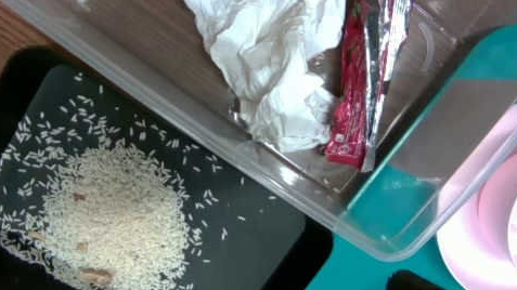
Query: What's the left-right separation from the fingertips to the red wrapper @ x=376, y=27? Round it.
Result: right: 4 in
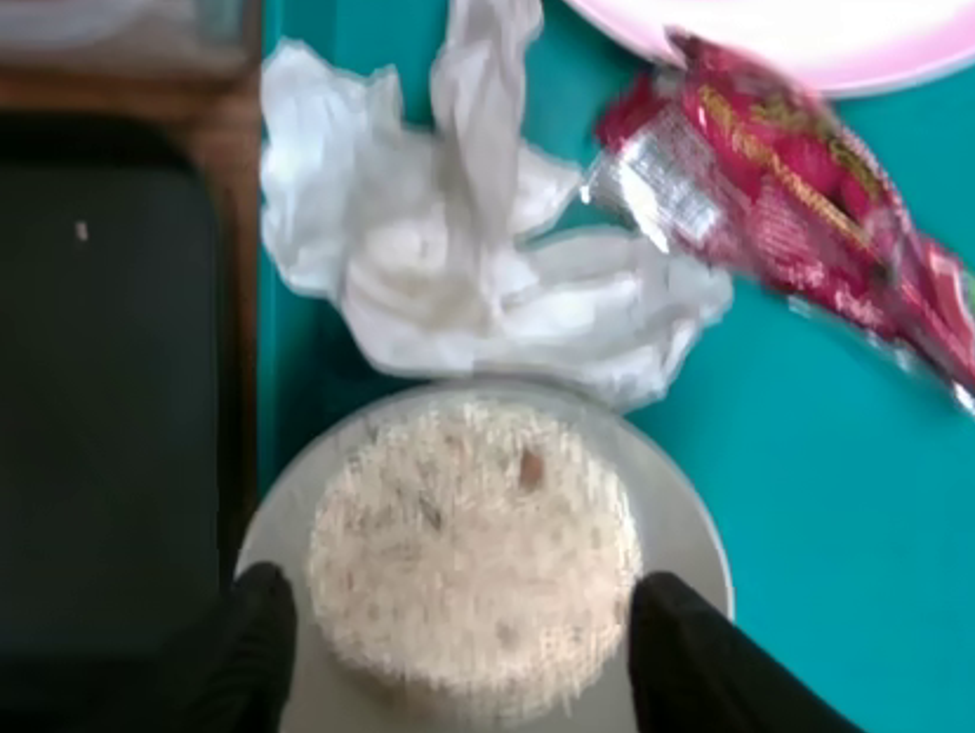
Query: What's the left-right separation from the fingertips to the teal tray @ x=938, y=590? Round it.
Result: right: 6 in
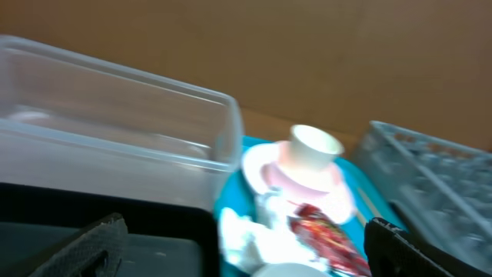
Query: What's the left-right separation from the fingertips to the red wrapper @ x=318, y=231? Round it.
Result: right: 3 in
